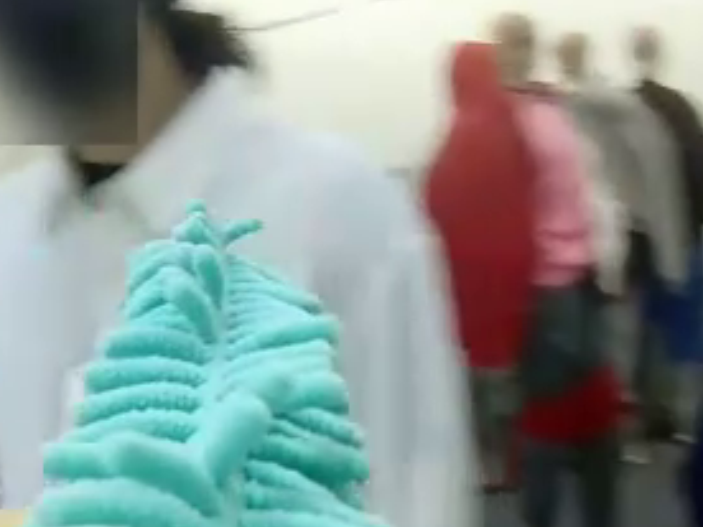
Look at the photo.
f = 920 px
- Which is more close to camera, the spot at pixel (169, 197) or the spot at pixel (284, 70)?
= spot at pixel (169, 197)
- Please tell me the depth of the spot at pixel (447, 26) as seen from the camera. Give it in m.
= 5.32
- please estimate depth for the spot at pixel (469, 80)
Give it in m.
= 2.51
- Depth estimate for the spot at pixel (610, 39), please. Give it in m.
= 5.09
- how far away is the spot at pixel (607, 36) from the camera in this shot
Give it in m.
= 5.09
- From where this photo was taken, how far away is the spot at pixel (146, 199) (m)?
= 0.75
